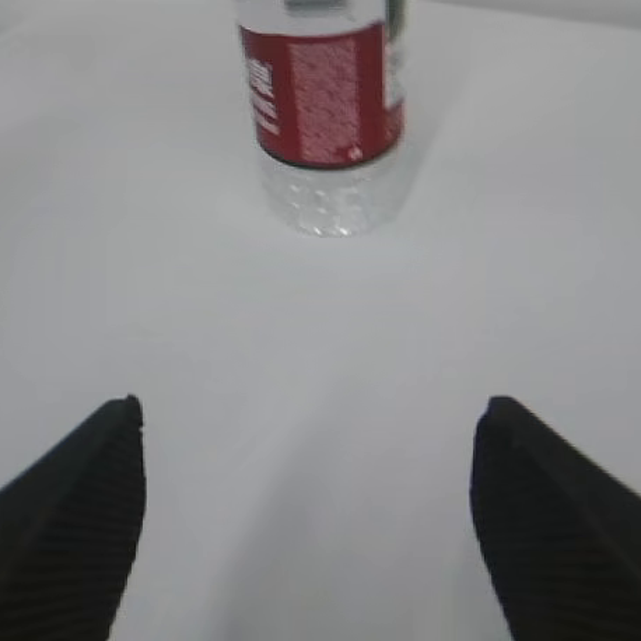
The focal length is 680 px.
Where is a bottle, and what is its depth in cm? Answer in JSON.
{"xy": [321, 28], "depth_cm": 22.9}
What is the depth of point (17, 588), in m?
0.071
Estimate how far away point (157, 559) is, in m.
0.195
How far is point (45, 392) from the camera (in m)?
0.241
